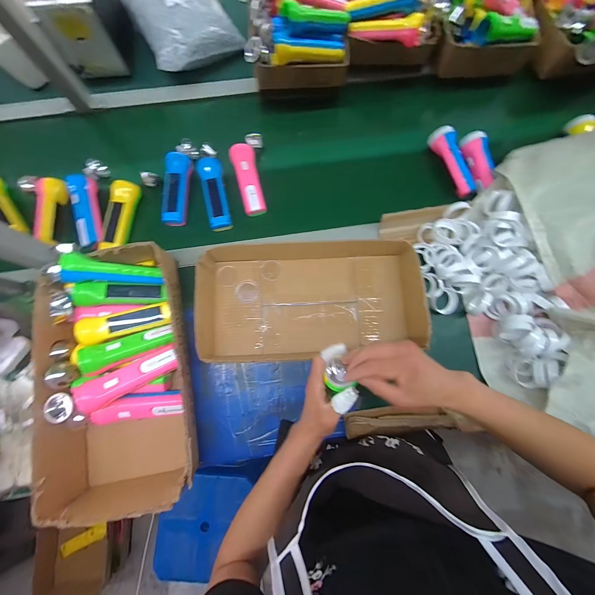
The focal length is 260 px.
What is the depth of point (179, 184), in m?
0.55
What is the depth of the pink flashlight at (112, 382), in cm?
43.2
